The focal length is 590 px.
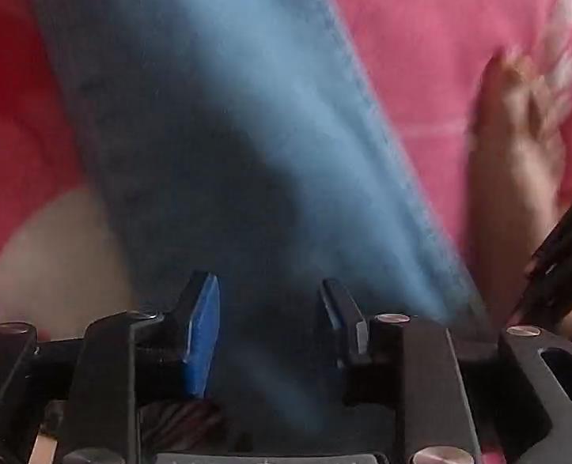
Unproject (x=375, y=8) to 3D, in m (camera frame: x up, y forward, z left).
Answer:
(0.100, 0.252, -0.041)

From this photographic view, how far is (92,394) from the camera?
81 mm

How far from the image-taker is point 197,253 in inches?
7.88

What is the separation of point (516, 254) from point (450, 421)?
0.22 metres

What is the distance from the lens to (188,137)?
0.19 metres

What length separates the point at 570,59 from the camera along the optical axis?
330 millimetres

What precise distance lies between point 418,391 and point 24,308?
0.15 meters

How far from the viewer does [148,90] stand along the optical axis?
0.19 metres

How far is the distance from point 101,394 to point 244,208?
0.12 m

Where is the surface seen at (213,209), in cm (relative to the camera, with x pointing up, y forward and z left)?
(0.7, 19.9, 2.4)

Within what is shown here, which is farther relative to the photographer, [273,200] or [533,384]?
[273,200]

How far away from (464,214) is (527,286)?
0.164 ft

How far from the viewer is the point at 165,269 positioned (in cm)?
20.0

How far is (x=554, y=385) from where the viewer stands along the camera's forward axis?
82mm

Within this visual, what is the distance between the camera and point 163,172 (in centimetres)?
19.6

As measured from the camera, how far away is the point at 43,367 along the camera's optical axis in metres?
0.09

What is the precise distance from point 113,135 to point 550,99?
0.24 m

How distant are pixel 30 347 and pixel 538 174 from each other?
0.27 metres

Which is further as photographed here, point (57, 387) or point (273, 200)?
point (273, 200)

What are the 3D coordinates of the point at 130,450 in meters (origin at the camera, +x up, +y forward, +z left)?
(-0.028, 0.070, 0.019)
